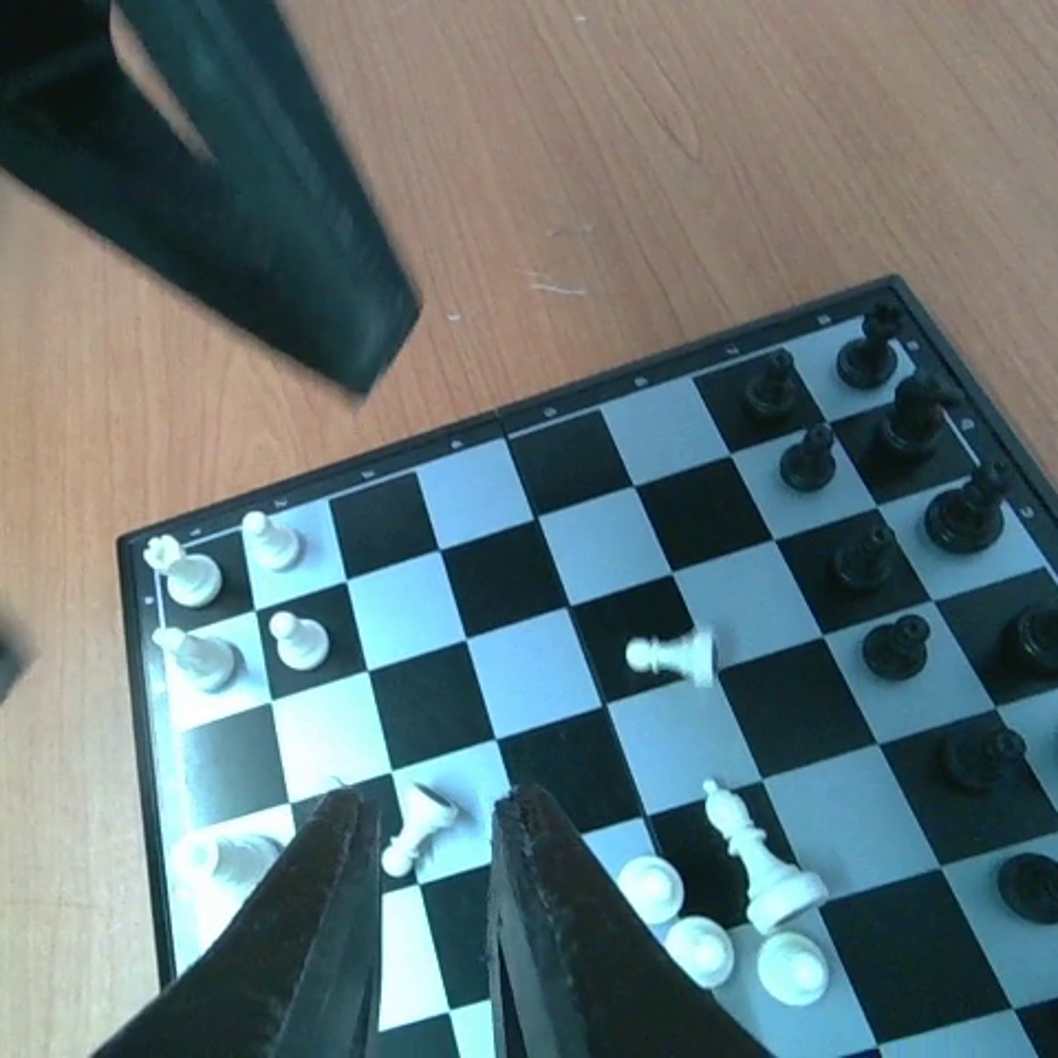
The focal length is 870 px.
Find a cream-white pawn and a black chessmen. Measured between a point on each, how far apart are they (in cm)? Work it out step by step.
Cream-white pawn: pixel (792, 968), depth: about 20.0 cm
Black chessmen: pixel (1037, 887), depth: about 19.7 cm
Offset across the image: about 5.9 cm
Depth offset = 20.0 - 19.7 = 0.3 cm
Straight-line distance = sqrt(offset across the image^2 + depth offset^2) = sqrt(5.9^2 + 0.3^2) = 5.9 cm
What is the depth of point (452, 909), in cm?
23.0
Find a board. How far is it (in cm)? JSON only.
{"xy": [483, 567], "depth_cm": 27.1}
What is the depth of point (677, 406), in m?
0.282
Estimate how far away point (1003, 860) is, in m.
0.209
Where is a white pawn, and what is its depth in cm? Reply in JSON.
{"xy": [274, 545], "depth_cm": 28.0}
